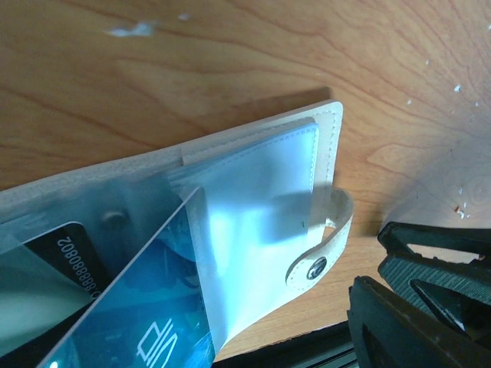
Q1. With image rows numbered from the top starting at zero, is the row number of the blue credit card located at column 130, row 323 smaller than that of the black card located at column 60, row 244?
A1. No

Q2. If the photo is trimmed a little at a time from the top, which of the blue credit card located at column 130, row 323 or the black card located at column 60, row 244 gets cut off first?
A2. The black card

